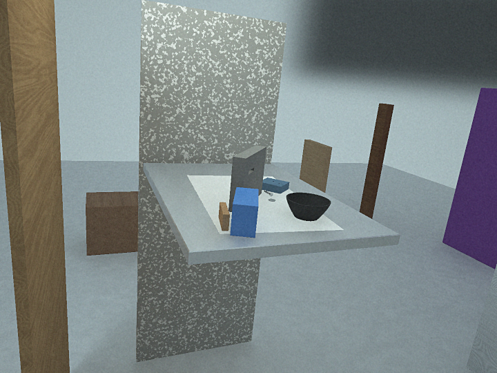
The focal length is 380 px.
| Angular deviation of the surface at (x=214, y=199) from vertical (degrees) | 90 degrees |
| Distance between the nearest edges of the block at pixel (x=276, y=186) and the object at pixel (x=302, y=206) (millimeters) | 144 millimetres |
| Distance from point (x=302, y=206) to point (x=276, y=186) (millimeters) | 258 millimetres |
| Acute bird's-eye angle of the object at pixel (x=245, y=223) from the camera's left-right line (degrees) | 88 degrees |
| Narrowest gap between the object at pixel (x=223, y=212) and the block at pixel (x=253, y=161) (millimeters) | 48 millimetres |
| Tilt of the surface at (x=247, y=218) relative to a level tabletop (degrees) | 90 degrees |
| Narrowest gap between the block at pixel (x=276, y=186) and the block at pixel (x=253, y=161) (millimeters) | 35 millimetres |
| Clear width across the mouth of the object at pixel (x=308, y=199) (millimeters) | 111 millimetres |
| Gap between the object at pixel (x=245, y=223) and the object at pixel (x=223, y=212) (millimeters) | 5 millimetres |
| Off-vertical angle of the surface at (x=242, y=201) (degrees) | 89 degrees |
